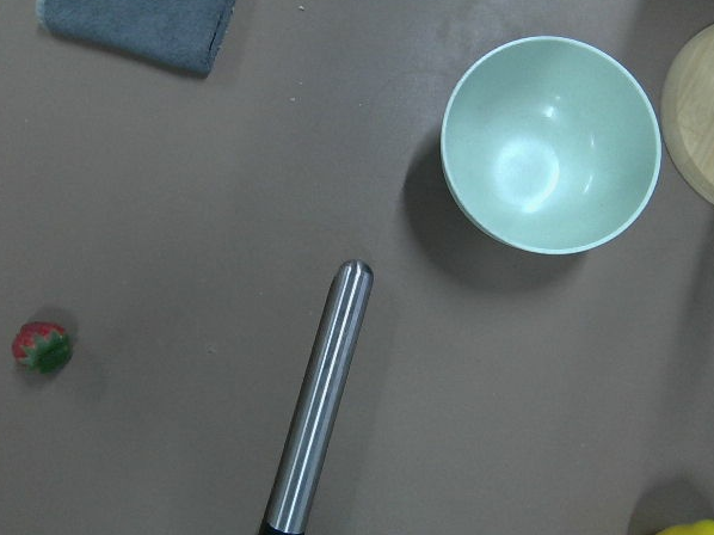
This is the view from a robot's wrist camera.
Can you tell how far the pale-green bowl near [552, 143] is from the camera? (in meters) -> 0.377 m.
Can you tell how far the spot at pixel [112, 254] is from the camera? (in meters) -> 0.367 m.
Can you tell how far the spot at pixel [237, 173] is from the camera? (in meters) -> 0.376 m.
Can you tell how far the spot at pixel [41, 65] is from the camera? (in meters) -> 0.377 m.
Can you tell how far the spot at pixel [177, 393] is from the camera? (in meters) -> 0.360 m.
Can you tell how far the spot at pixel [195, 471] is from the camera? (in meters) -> 0.356 m.
